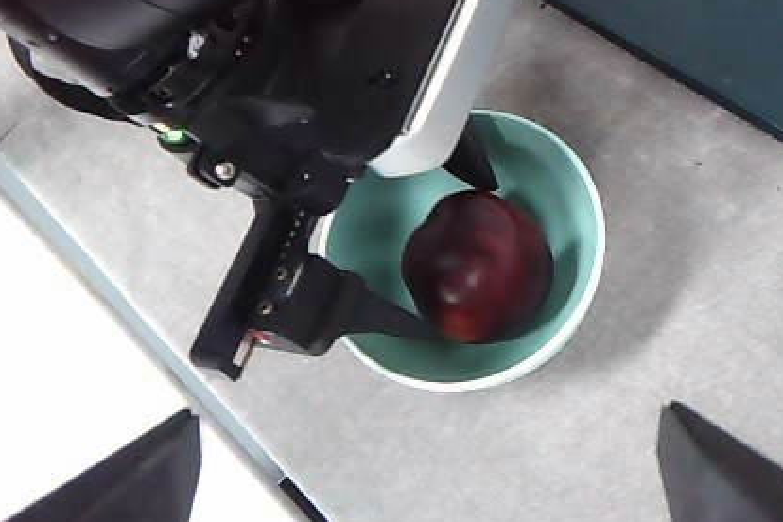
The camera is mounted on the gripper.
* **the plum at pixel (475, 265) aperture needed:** 5.8 cm
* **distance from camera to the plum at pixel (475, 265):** 32.5 cm
